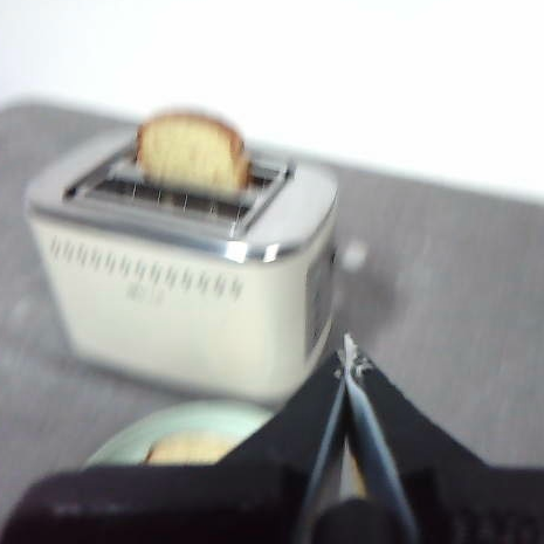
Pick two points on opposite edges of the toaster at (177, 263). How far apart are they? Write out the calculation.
True size ≈ 18.8 cm
Edge pixels: (154, 381), (193, 184)
Size in the image = √((193 − 154)² + (381 − 184)²) = 201 px
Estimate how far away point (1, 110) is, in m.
0.995
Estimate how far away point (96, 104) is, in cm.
99.4
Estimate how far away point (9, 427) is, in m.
0.457
